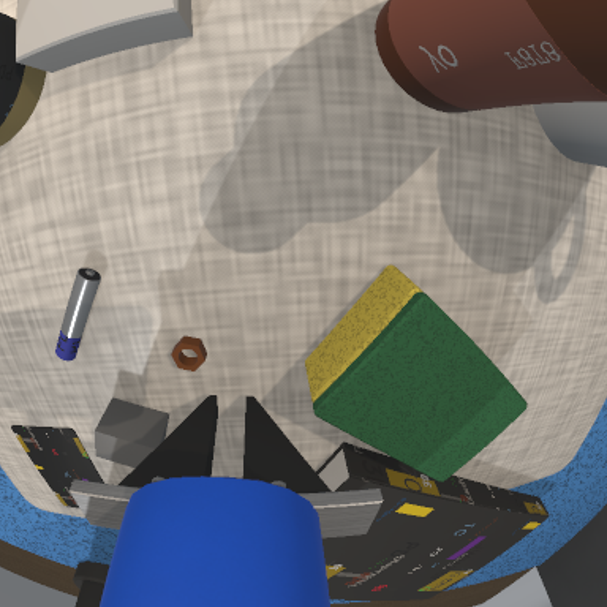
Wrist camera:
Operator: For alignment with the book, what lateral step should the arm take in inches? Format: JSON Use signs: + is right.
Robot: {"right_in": 5}
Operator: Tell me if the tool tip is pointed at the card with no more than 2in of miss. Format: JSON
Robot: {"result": false}
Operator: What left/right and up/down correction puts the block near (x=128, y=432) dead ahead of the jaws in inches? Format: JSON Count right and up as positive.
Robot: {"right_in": -2, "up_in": 0}
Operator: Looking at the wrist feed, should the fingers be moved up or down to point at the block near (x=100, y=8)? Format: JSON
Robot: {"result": "up"}
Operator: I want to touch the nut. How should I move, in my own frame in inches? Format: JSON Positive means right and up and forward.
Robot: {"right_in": -1, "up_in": 1, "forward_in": 0}
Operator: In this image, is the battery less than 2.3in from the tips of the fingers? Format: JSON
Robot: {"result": false}
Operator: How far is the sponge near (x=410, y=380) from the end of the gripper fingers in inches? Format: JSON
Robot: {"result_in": 3}
